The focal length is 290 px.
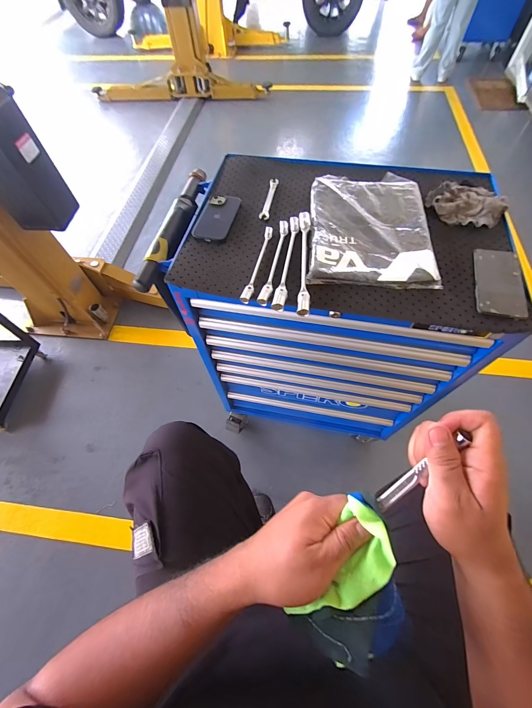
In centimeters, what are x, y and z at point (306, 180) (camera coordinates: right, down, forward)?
(10.1, -43.5, 73.6)

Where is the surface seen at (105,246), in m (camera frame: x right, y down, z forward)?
(-1.109, -0.745, 2.028)

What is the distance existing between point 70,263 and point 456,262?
170.0 centimetres

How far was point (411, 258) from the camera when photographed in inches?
22.24

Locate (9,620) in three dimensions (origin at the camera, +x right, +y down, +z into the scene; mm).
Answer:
(-978, 1017, 1120)

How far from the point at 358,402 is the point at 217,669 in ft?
2.495

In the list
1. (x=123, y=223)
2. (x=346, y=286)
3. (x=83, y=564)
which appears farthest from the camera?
(x=123, y=223)

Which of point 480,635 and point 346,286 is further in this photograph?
point 346,286

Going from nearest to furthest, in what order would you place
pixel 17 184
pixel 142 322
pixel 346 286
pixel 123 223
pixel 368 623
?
pixel 368 623
pixel 346 286
pixel 17 184
pixel 142 322
pixel 123 223

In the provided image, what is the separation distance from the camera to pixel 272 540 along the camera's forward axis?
26.3 cm

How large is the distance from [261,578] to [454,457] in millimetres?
189

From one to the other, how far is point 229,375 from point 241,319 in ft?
1.047

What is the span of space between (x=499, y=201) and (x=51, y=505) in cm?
193.3

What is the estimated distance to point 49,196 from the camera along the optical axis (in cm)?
111.1

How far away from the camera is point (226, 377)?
0.974 metres

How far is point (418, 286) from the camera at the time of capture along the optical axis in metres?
0.548

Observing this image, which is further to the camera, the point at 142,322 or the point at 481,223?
the point at 142,322

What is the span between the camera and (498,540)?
0.751 feet

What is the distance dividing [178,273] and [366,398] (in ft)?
2.218

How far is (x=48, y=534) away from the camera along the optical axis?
50.15 inches

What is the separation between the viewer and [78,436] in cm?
142.3

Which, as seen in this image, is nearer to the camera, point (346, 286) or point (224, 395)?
point (346, 286)

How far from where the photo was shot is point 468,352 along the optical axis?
620mm
